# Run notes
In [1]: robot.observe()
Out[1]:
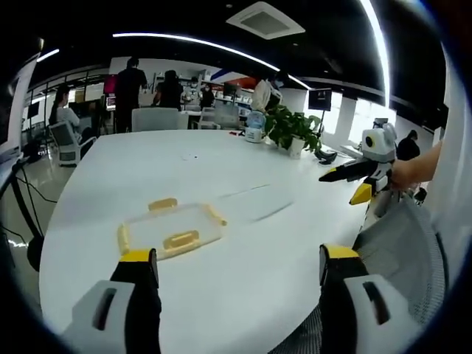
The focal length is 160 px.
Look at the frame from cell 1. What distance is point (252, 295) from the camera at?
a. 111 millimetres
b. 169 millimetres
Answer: b. 169 millimetres
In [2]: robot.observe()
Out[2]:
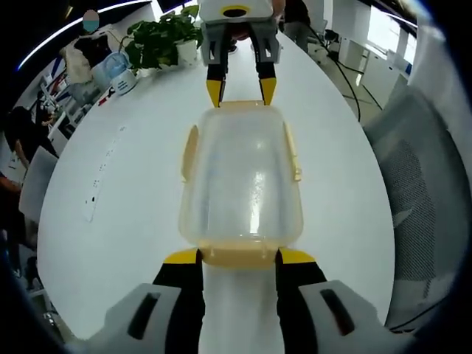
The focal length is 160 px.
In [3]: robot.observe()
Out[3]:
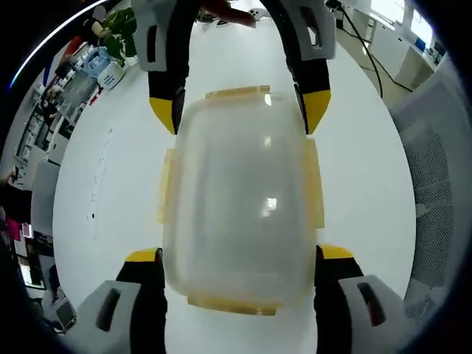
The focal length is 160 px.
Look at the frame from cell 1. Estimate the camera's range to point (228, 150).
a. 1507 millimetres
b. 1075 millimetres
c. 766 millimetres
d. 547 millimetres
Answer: c. 766 millimetres
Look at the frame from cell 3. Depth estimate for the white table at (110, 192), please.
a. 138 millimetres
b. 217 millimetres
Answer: b. 217 millimetres
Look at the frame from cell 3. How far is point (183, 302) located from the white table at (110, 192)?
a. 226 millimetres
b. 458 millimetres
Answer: a. 226 millimetres
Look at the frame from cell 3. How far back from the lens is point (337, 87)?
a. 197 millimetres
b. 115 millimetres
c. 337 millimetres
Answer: a. 197 millimetres
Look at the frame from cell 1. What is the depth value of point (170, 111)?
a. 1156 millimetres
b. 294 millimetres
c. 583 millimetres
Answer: a. 1156 millimetres
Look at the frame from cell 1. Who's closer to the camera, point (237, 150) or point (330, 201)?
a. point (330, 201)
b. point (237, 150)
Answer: a. point (330, 201)
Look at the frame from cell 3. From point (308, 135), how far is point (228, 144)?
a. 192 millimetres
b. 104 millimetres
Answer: b. 104 millimetres
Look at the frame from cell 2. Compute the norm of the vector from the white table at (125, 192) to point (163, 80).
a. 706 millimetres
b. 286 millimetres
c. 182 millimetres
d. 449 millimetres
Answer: d. 449 millimetres
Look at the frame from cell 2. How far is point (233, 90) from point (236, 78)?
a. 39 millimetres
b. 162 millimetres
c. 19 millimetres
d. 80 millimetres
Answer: d. 80 millimetres
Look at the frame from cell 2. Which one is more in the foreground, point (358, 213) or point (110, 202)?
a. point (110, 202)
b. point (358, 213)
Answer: b. point (358, 213)
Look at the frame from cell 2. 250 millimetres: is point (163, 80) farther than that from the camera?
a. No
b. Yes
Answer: b. Yes
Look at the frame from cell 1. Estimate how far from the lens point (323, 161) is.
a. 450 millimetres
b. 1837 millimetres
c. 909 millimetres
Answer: c. 909 millimetres
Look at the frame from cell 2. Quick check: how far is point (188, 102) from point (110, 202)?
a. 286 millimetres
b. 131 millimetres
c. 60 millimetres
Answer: a. 286 millimetres
